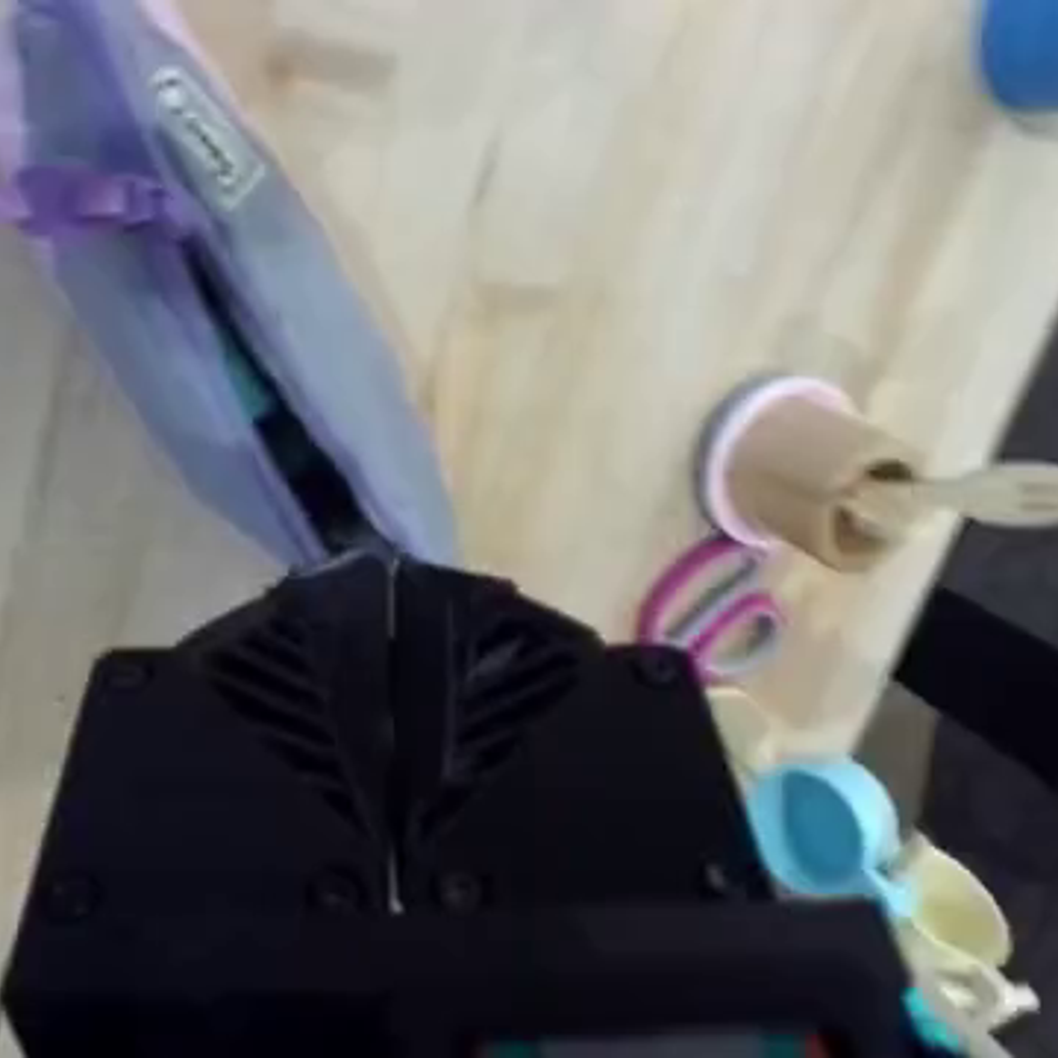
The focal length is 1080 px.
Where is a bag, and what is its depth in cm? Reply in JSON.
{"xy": [201, 310], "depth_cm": 28.9}
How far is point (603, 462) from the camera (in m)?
0.468
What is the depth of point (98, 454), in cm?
39.4
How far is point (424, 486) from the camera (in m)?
0.355
